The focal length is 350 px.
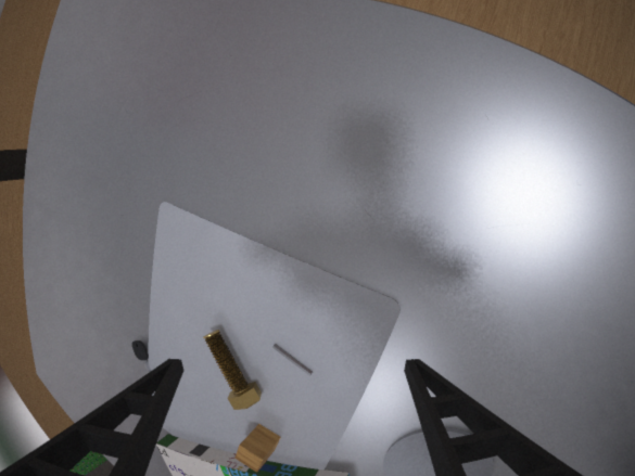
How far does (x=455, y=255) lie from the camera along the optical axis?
198 millimetres

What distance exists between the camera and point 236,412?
0.966ft

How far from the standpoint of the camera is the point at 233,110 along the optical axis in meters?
0.239

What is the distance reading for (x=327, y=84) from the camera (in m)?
0.209

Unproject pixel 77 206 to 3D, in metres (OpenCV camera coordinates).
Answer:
(-0.286, -0.036, 0.345)

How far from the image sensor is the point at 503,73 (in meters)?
0.166

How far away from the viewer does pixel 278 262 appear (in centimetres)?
24.5

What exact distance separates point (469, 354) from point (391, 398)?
0.219 feet

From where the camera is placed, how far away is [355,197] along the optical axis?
0.709ft

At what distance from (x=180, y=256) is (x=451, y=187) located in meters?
0.221

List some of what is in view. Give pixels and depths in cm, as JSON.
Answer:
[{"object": "key", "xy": [141, 354], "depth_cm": 33.2}, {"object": "bolt", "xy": [232, 374], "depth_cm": 26.3}, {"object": "coaster", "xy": [418, 471], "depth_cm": 22.9}, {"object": "block", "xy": [257, 447], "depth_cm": 25.8}]

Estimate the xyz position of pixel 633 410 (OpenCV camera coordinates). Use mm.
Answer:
(233, 129, 158)

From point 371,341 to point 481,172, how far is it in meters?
0.130

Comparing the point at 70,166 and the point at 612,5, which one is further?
the point at 612,5

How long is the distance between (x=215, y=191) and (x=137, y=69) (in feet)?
0.508

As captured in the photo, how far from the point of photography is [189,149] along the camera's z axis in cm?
26.1

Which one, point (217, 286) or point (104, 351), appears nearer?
point (217, 286)
